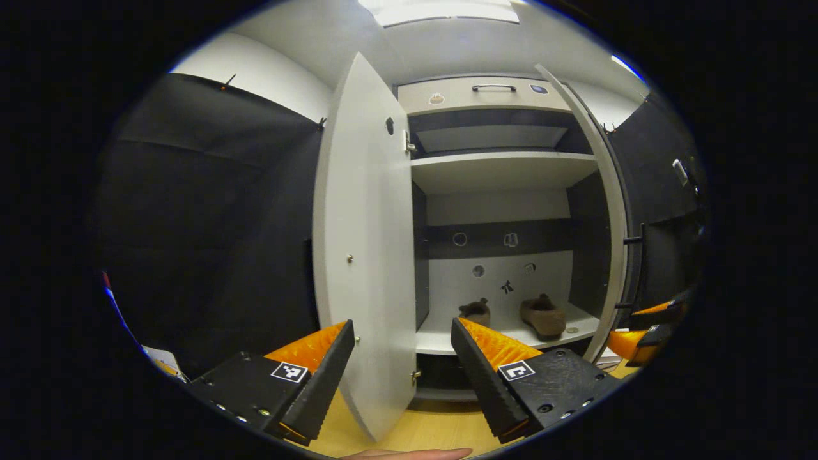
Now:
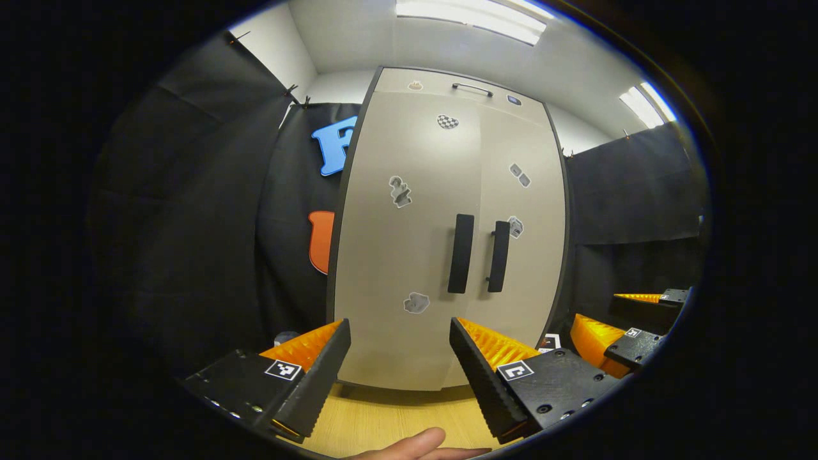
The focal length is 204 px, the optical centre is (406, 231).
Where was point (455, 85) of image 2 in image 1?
[475, 88]
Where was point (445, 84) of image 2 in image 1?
[465, 89]
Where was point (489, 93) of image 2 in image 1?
[512, 88]
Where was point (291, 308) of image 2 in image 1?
hidden
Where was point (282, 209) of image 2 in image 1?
hidden
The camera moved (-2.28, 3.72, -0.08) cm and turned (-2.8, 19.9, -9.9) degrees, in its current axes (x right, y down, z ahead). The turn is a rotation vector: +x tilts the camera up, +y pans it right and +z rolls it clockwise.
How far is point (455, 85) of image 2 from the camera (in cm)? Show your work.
Same point in image 1: (475, 88)
Lens distortion: too large to triangulate
Depth by eye: about 37.6 cm
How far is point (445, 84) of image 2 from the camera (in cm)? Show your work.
Same point in image 1: (465, 89)
Lens distortion: too large to triangulate
Depth by eye: about 37.4 cm
